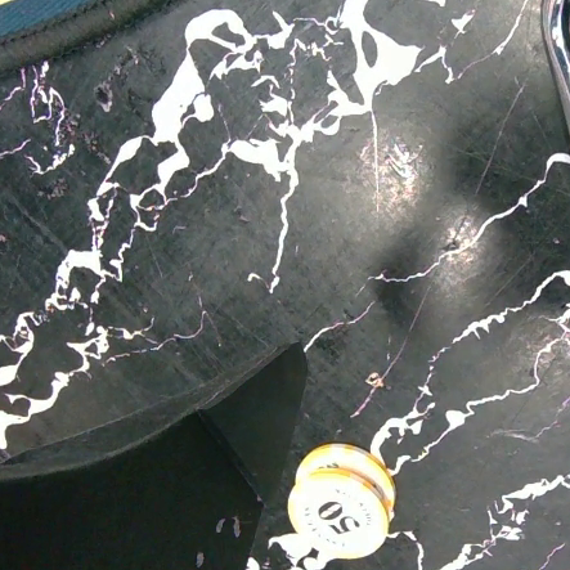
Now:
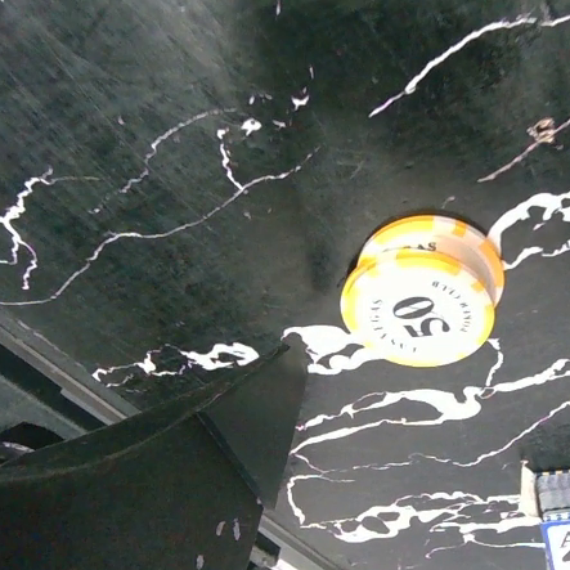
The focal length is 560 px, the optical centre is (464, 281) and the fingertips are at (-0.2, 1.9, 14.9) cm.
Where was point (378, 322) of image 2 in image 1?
[312, 524]
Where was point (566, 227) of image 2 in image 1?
[418, 438]
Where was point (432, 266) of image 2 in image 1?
[332, 478]
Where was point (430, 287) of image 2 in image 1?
[335, 494]
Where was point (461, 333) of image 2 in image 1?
[368, 527]
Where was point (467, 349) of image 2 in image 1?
[378, 539]
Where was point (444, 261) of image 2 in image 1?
[339, 474]
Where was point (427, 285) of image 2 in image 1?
[333, 492]
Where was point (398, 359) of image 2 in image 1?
[339, 554]
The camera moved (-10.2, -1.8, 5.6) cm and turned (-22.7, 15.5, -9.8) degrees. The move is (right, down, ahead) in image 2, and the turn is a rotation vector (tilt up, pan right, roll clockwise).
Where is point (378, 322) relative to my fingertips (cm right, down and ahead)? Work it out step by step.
In image 1: (312, 524)
Lens distortion: small
Without the rotation = (312, 524) rotated by (22.7, -15.5, 9.8) degrees = (128, 259)
Shift in x = 128 - 378 = -250 px
Pixels from centre = 128 - 464 = -336 px
Depth = (focal length * move right - pixels from centre * move ahead) / shift = (560 * (-10.2) - (-336) * 5.6) / (-250) = (-5712 - (-1881.6)) / (-250) = -3830.4 / (-250) = 15.3 cm
Right of the camera = (x - centre x) * depth / focal length = (378 - 464) * 15.3 / 560 = -2.3 cm
Down from the camera = (y - centre y) * depth / focal length = (322 - 281) * 15.3 / 560 = 1.1 cm
From the fingertips = (right, down, depth) - fingertips = (-2.3, 1.1, 15.3) - (-0.2, 1.9, 14.9) = (-2.1, -0.8, 0.4) cm
Between the fingers? maybe
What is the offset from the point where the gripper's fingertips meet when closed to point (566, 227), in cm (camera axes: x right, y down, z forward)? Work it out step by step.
In image 1: (418, 438)
Lens distortion: small
Without the rotation = (418, 438) rotated by (22.7, -15.5, 9.8) degrees = (252, 190)
Shift in x = 252 - 566 = -314 px
Pixels from centre = 252 - 464 = -212 px
Depth = (focal length * move right - pixels from centre * move ahead) / shift = (560 * (-10.2) - (-212) * 5.6) / (-314) = (-5712 - (-1187.2)) / (-314) = -4524.8 / (-314) = 14.4 cm
Right of the camera = (x - centre x) * depth / focal length = (566 - 464) * 14.4 / 560 = 2.6 cm
Down from the camera = (y - centre y) * depth / focal length = (227 - 281) * 14.4 / 560 = -1.4 cm
From the fingertips = (right, down, depth) - fingertips = (2.6, -1.4, 14.4) - (-0.2, 1.9, 14.9) = (2.8, -3.3, -0.5) cm
Between the fingers? no
